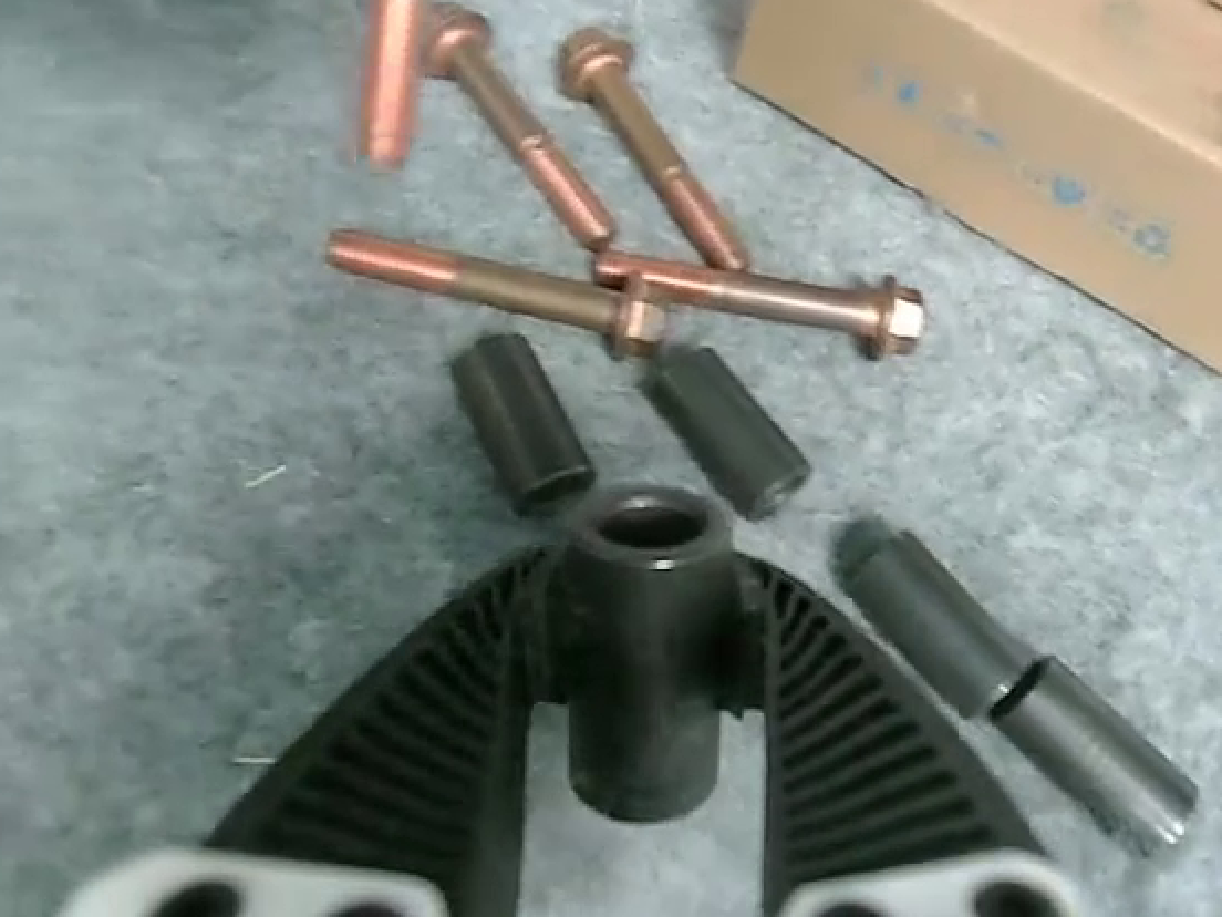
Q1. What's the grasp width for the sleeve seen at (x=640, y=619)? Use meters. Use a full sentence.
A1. Measured across, the sleeve seen at (x=640, y=619) comes to 0.024m.

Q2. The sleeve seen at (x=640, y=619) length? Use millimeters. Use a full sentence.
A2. The overall length of the sleeve seen at (x=640, y=619) works out to 40mm.

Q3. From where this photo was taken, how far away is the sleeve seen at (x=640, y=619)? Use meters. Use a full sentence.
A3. The estimated depth of the sleeve seen at (x=640, y=619) from the camera is 0.106m.

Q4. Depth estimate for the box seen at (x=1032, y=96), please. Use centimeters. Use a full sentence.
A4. In camera coordinates, the box seen at (x=1032, y=96) has a depth of 22.6cm.

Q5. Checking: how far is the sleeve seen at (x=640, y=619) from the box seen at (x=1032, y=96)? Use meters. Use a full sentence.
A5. The 3D distance between the sleeve seen at (x=640, y=619) and the box seen at (x=1032, y=96) comes to 0.171m.

